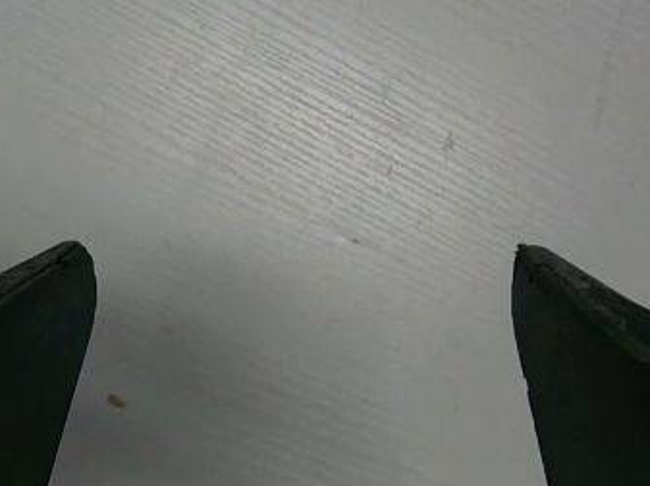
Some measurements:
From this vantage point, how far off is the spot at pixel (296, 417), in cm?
28.2 centimetres
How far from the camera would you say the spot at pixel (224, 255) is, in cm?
27.3 centimetres
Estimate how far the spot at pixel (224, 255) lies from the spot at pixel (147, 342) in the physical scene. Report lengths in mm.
40 millimetres
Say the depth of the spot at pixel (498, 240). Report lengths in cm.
29.3 centimetres
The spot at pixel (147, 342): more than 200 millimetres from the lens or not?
yes
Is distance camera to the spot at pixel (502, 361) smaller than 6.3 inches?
no
